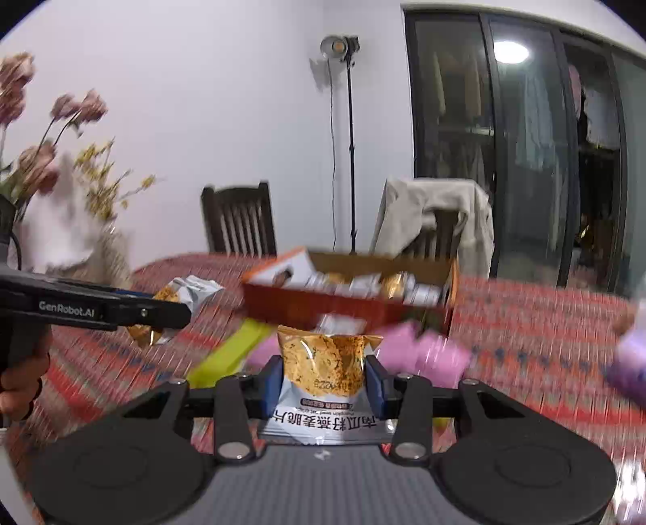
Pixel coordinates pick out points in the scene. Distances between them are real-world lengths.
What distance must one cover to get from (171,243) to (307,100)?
1.194 metres

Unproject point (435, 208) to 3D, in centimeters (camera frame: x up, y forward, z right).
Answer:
(35.9, 119.6, 47.7)

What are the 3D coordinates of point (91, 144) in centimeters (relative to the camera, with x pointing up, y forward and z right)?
(39.9, 55.6, -63.3)

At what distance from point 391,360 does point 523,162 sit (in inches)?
88.63

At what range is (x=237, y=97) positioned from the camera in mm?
1039

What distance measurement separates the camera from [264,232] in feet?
4.314

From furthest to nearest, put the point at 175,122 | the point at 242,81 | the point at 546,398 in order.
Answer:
the point at 242,81
the point at 175,122
the point at 546,398

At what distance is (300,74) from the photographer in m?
1.402

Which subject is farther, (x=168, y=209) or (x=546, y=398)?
(x=168, y=209)

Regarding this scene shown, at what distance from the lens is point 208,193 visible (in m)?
0.978

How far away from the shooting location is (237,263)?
0.814m

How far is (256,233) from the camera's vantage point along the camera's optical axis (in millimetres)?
1276

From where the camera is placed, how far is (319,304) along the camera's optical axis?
0.418m

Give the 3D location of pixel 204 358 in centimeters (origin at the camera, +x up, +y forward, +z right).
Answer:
(-8.9, 37.1, -16.0)

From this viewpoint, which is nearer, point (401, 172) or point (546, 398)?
point (546, 398)

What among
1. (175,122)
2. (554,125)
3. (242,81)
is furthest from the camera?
(554,125)

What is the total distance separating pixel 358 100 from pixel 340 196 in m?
0.660

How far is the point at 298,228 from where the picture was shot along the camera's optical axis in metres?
1.605

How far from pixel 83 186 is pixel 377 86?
1.751m

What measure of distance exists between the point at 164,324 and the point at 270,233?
44.17 inches

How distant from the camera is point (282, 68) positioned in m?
1.250

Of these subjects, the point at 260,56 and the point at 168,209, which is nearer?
the point at 168,209

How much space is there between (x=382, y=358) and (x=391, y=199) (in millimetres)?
1116
